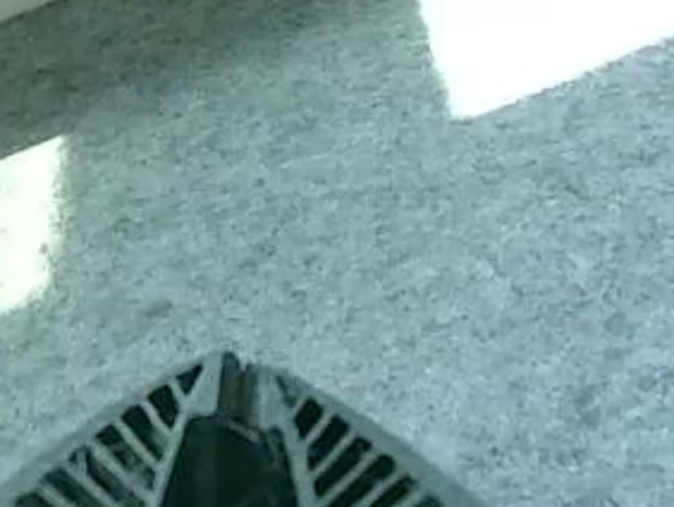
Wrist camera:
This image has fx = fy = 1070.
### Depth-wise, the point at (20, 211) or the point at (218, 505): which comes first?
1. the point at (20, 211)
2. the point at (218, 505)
2. the point at (218, 505)

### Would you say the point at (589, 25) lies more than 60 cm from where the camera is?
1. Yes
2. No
2. No

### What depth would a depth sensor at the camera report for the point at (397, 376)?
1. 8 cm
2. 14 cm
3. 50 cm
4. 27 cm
4. 27 cm

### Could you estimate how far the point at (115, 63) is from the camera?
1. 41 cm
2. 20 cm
1. 41 cm

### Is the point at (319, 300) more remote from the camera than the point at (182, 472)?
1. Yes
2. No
1. Yes

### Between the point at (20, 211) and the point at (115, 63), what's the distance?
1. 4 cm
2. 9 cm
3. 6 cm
2. 9 cm

